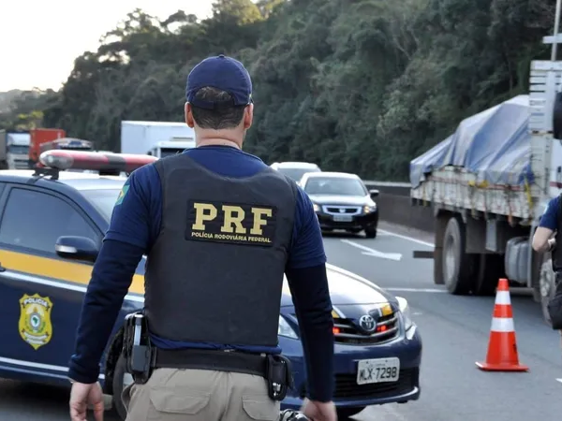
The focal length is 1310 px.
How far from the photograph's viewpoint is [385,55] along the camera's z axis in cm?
6034

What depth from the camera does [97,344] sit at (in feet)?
11.9

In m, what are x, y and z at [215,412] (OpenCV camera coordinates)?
(-0.18, 0.56, 3.61)

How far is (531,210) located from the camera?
590 inches

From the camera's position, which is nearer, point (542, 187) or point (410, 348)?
point (410, 348)

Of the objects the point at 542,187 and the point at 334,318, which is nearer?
the point at 334,318

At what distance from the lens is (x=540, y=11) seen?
3655 centimetres

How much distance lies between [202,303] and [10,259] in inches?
189

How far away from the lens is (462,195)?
1805 cm

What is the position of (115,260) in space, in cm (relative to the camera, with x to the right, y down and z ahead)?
(-46, 14, 365)

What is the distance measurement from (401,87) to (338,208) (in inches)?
1051

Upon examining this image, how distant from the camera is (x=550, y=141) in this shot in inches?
576

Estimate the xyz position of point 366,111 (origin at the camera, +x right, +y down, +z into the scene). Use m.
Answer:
(4.13, -4.76, 62.97)

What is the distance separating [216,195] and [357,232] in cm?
2827

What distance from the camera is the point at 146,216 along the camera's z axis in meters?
3.67

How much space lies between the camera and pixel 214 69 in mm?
3753

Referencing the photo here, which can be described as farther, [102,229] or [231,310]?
[102,229]

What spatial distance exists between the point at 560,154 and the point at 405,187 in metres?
25.7

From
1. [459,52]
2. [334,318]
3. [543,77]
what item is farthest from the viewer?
[459,52]

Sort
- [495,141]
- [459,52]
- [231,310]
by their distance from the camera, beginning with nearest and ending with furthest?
[231,310] < [495,141] < [459,52]

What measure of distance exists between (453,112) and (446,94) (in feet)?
2.37

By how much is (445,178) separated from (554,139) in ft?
15.9

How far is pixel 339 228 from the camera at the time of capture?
3042cm
